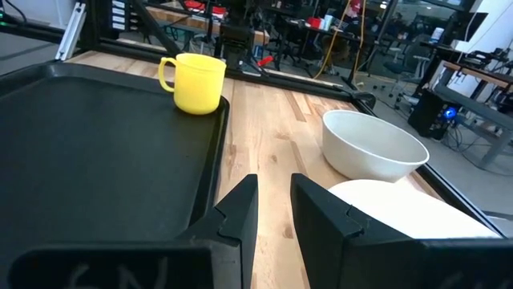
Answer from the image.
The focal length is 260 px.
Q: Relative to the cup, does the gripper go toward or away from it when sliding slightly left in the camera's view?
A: toward
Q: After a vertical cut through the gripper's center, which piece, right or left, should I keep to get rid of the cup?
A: right
